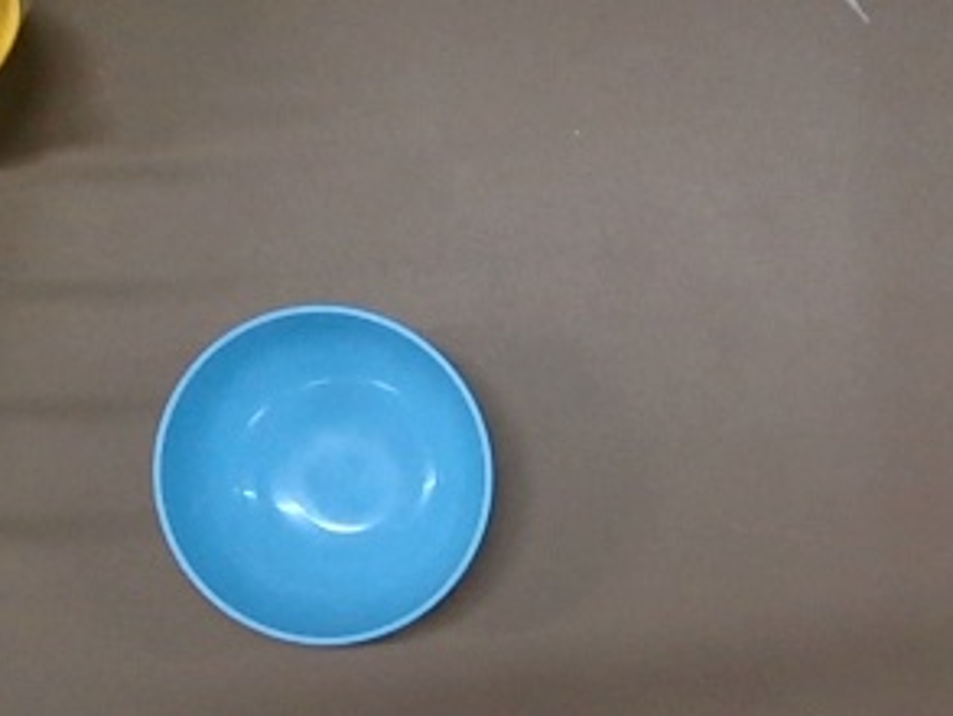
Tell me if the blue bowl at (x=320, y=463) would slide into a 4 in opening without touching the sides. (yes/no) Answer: No
